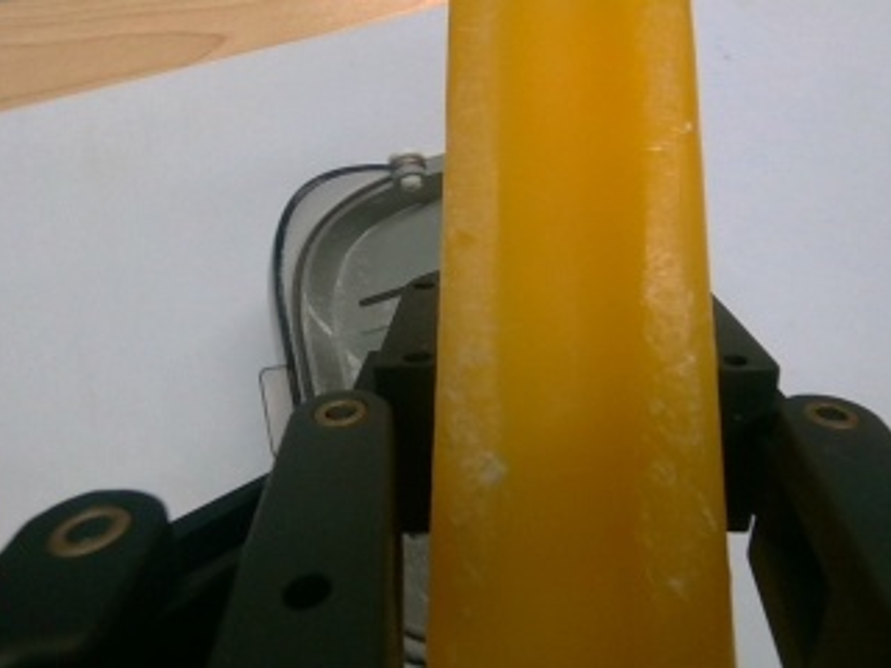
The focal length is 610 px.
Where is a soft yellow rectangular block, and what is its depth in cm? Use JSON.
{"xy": [580, 566], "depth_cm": 7.0}
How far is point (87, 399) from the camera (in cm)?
18.3
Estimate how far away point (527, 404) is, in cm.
7.3
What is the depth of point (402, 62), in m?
0.222
